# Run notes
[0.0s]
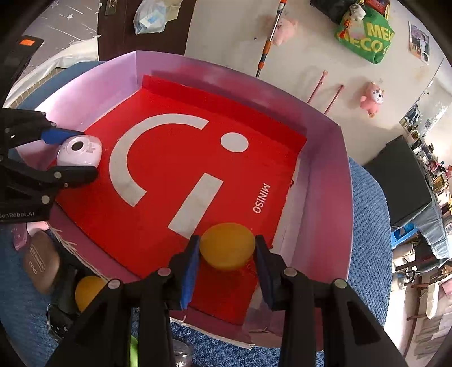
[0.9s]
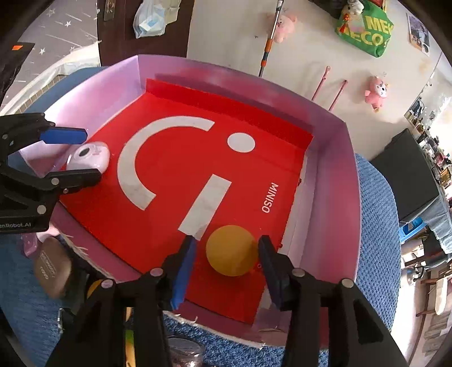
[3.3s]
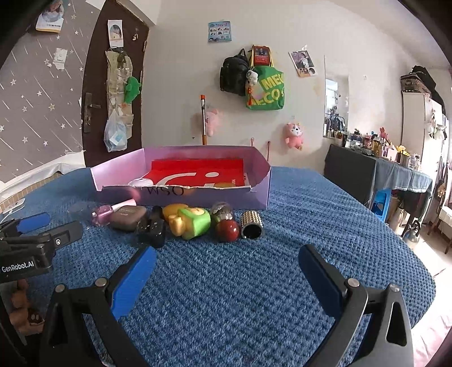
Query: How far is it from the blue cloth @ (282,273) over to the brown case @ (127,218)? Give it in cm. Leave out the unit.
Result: 19.2
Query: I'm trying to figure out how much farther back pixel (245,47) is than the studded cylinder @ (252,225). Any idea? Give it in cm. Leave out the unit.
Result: 91.4
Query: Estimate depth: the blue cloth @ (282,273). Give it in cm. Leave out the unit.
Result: 14.5
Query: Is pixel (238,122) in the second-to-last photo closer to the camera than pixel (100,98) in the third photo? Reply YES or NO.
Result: YES
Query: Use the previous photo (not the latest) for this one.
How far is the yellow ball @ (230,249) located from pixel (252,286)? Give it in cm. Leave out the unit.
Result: 3.8
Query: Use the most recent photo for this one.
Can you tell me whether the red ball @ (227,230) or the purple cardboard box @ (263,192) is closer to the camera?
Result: red ball
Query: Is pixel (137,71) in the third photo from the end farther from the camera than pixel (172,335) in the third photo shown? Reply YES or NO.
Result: YES
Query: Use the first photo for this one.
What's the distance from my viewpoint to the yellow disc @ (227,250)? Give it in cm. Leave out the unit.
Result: 10.5
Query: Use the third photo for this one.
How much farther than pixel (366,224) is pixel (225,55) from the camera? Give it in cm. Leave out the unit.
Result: 94.0
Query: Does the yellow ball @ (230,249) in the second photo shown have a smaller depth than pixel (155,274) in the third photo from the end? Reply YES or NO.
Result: NO
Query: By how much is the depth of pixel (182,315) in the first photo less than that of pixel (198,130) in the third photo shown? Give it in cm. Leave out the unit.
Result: 135.7
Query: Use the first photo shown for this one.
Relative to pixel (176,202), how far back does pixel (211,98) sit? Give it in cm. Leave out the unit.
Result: 4.8
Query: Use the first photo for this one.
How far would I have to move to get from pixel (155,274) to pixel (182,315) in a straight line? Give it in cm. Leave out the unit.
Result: 3.2
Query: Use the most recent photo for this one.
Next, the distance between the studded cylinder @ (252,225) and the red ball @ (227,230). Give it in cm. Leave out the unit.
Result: 2.8
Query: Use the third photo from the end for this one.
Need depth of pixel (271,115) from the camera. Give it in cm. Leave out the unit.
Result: 18.8
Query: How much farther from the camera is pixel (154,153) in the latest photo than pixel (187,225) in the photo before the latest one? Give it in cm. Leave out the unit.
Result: 30.4
